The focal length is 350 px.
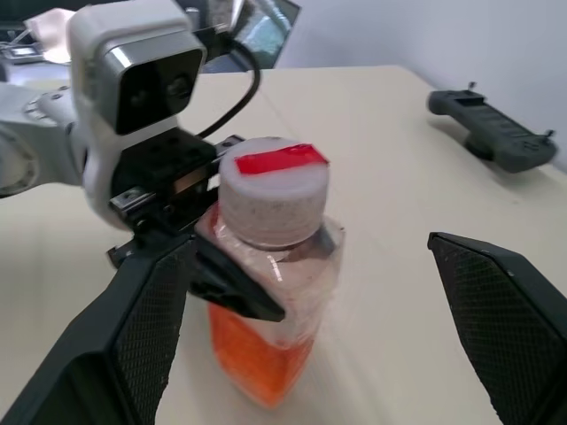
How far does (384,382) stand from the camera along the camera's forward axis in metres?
0.265

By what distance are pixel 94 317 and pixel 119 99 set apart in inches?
4.02

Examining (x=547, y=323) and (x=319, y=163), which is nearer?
(x=547, y=323)

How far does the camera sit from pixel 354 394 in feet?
0.841

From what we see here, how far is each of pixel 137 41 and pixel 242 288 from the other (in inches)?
4.03

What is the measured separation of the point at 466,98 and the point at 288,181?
1.908 feet

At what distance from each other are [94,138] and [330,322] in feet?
0.757

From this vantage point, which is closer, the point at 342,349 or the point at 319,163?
the point at 319,163

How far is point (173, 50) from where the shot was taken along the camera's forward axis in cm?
13.6

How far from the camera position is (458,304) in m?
0.088

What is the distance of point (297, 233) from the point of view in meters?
0.129

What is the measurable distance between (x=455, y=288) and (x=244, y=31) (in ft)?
3.763

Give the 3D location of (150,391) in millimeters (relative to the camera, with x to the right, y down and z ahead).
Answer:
(-26, 35, 68)

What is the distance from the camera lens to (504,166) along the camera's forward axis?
48.3 cm

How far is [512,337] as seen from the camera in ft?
0.221

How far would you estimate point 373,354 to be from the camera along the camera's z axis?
0.283m

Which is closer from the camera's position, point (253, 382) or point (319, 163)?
point (319, 163)

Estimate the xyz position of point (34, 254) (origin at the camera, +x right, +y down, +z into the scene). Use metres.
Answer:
(-0.222, 0.038, 0.310)

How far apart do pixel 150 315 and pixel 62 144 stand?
18.3cm

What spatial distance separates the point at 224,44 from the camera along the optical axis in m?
0.175

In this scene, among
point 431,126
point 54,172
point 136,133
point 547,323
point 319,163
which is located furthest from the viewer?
point 431,126

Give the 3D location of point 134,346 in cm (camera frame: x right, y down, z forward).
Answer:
(-2.7, 2.4, 6.3)

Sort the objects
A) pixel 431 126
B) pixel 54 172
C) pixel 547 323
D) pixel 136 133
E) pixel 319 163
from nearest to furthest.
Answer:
1. pixel 547 323
2. pixel 319 163
3. pixel 136 133
4. pixel 54 172
5. pixel 431 126
